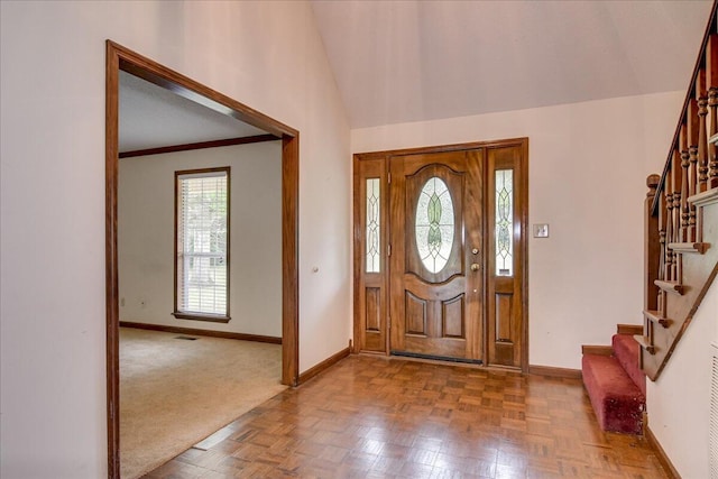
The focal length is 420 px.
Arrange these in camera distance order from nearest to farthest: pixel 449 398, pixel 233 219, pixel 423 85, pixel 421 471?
pixel 421 471
pixel 449 398
pixel 423 85
pixel 233 219

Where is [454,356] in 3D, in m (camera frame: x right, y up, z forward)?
(0.92, -1.12, 4.01)

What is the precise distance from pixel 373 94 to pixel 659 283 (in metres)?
2.84

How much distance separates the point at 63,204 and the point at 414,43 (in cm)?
293

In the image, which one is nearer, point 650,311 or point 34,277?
point 34,277

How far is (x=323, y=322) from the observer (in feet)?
12.6

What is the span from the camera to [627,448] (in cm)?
237

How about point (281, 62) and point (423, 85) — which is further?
point (423, 85)

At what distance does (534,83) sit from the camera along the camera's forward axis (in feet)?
11.7

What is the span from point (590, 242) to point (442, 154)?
1526 millimetres

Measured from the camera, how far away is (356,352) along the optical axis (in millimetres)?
4359

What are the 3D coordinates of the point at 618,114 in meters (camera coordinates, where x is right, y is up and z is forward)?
(2.17, 1.04, 3.48)

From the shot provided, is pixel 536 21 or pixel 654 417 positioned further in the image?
pixel 536 21

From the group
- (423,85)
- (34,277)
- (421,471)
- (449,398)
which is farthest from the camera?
(423,85)

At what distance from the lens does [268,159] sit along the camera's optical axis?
4.95 metres

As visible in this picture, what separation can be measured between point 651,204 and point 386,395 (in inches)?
86.3

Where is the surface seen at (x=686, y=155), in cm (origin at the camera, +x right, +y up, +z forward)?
(157, 40, 200)

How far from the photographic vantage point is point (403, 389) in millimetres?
3307

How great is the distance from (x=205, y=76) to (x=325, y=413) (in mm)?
2270

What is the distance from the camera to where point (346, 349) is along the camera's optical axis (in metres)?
4.27

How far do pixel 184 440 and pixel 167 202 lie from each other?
12.4ft

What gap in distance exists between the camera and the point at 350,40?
367 centimetres

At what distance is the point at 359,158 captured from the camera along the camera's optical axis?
4.38 m
